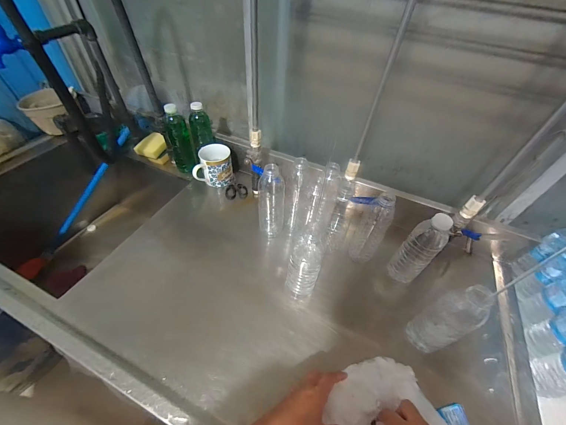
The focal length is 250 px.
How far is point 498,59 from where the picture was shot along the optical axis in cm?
63.3

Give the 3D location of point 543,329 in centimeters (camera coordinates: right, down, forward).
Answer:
(50.6, 22.7, 48.5)

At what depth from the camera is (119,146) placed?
84.6 centimetres

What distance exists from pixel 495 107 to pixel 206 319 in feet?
3.00

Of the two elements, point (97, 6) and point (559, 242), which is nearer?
point (559, 242)

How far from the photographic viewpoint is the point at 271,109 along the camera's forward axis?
750 millimetres

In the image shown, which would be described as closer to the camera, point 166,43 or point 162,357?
point 162,357

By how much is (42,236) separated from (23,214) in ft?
0.42

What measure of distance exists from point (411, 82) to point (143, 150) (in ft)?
2.69

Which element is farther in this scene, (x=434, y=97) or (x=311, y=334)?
(x=434, y=97)

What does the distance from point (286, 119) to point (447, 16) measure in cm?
46.3

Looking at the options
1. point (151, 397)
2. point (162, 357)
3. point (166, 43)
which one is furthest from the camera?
point (166, 43)

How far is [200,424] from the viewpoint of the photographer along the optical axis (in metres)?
0.39

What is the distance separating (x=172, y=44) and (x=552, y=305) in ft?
3.79

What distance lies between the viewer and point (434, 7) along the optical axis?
607mm

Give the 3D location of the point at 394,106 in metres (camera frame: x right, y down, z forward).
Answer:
(0.330, -0.313, 0.736)

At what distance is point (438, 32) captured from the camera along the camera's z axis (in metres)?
0.64

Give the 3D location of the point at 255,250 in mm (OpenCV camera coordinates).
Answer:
(-71, 101, 656)

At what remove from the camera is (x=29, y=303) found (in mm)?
488

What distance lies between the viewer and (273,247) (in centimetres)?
65.6

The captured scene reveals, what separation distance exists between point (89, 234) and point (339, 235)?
99.3 cm

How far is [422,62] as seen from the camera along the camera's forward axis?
0.68 meters

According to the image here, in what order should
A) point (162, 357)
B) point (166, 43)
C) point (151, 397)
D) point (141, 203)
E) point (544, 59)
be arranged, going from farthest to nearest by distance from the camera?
point (141, 203), point (166, 43), point (544, 59), point (162, 357), point (151, 397)
